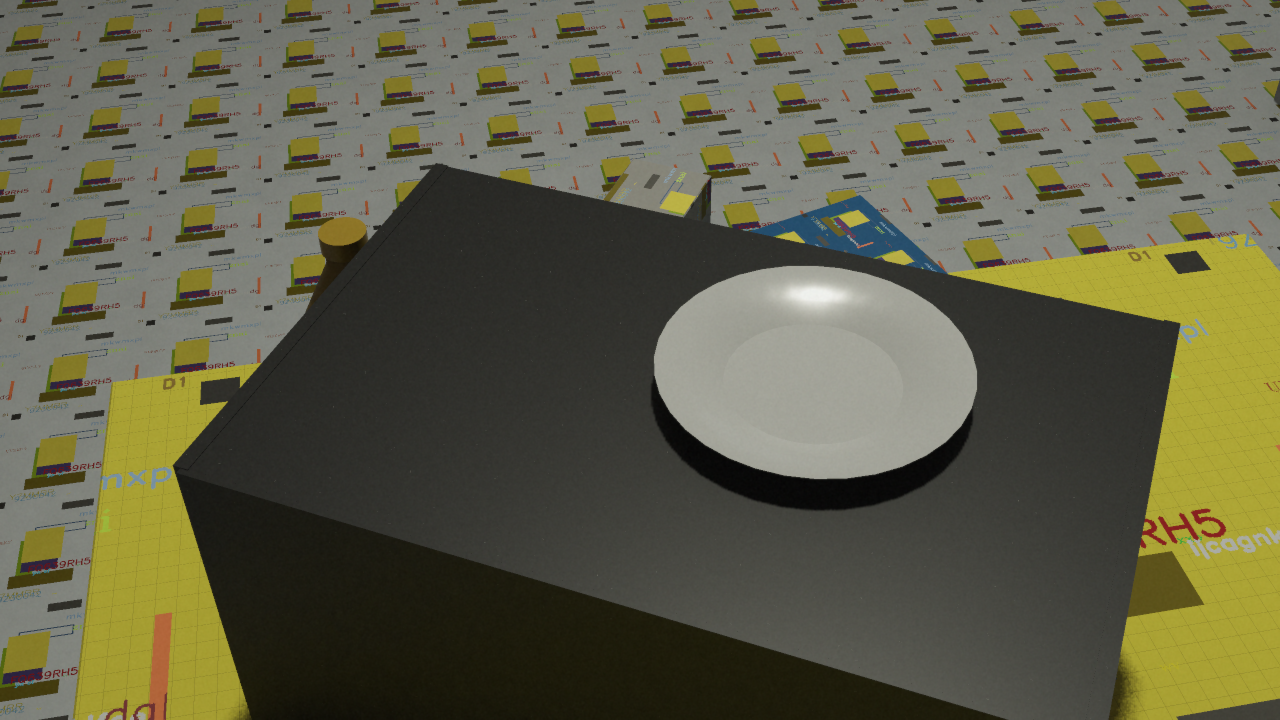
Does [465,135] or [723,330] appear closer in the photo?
[723,330]

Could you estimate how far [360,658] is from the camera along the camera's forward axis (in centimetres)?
78.9

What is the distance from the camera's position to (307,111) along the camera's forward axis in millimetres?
2792

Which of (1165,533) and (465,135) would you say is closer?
(1165,533)

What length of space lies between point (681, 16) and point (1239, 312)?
2001 mm

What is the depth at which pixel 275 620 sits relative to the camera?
2.615ft

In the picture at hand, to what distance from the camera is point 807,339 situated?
806mm

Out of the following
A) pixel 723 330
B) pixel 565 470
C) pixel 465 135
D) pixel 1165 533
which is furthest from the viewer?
pixel 465 135

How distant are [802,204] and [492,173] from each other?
1.795ft

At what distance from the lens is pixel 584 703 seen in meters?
0.74

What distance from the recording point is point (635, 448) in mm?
751

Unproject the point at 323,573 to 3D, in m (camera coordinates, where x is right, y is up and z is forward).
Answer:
(-0.159, -0.107, 0.750)

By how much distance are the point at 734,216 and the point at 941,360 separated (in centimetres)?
176.0

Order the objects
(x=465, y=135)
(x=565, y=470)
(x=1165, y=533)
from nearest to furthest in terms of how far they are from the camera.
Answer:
(x=565, y=470), (x=1165, y=533), (x=465, y=135)

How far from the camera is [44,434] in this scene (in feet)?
7.03

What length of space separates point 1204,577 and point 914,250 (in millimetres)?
308

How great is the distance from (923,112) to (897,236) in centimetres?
170.6

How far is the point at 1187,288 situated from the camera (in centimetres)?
122.6

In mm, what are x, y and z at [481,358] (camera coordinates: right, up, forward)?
(-85, 1, 804)

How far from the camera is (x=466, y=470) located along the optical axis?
741mm

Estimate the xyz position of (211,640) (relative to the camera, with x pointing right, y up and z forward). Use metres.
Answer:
(-0.278, -0.182, 0.967)

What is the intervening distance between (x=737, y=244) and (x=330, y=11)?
7.886 feet

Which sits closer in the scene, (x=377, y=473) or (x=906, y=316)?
(x=377, y=473)
